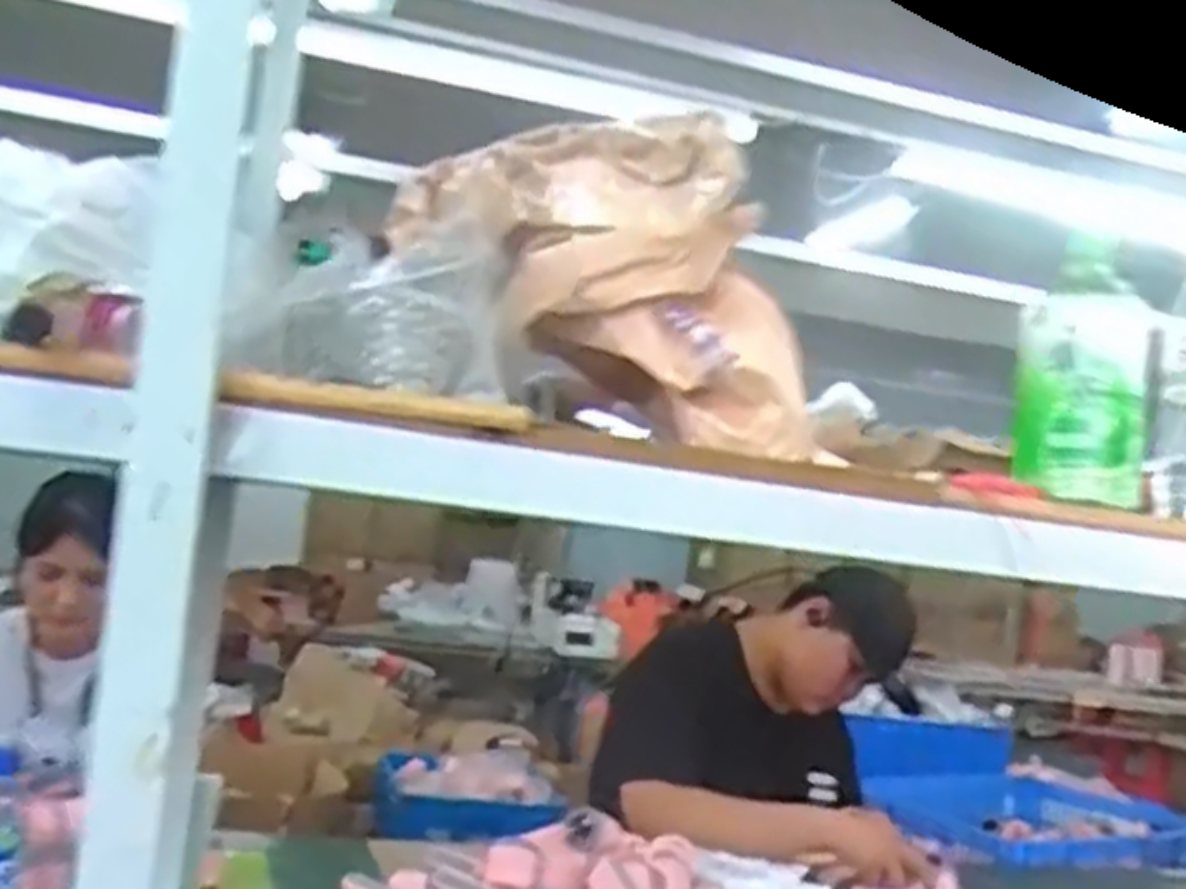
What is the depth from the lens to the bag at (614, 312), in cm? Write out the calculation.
Edge pixels: (399, 187), (847, 463)
True span across the view ≈ 40.3 cm
Span in the image = √((847 − 399)² + (463 − 187)²) = 526 px
Focal length ≈ 1270 px
Depth = focal length × true span / span in the image = 1270 × 40.3 / 526 = 97.3 cm
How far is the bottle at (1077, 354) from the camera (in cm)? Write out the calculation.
Edge pixels: (1102, 236), (1074, 502)
True span across the view ≈ 20.3 cm
Span in the image = √((1102 − 1074)² + (502 − 236)²) = 267 px
Depth = focal length × true span / span in the image = 1270 × 20.3 / 267 = 96.6 cm
